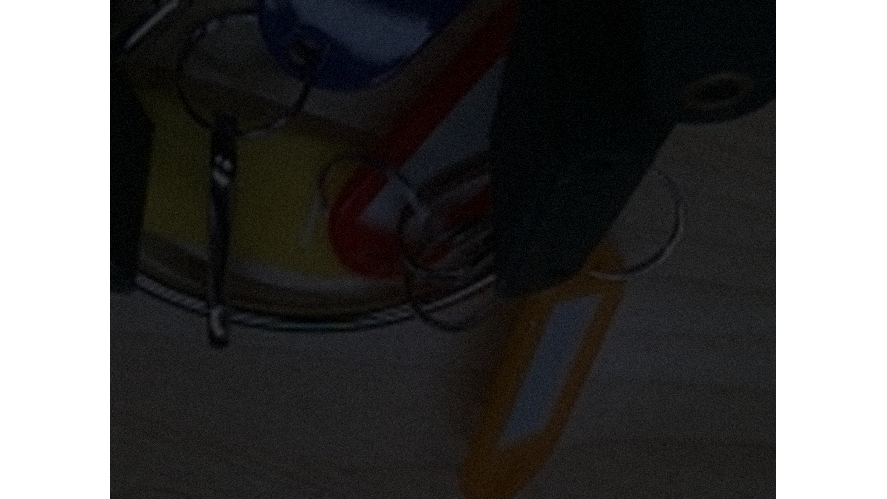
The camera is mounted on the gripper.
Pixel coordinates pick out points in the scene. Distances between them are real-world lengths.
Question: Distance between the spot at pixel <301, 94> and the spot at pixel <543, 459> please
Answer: 7.0 centimetres

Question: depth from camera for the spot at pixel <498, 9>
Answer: 10.9 centimetres

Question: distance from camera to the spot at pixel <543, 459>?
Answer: 13.3 centimetres

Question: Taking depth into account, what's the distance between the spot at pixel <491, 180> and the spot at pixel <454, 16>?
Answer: 2.2 centimetres

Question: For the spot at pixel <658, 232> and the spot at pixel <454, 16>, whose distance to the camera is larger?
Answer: The spot at pixel <658, 232>

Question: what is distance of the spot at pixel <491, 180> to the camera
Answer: 10.9 centimetres

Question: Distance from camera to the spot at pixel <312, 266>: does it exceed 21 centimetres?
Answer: Nope

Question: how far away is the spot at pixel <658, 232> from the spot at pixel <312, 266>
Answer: 5.2 centimetres

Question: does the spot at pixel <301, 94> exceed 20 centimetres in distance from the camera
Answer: Nope

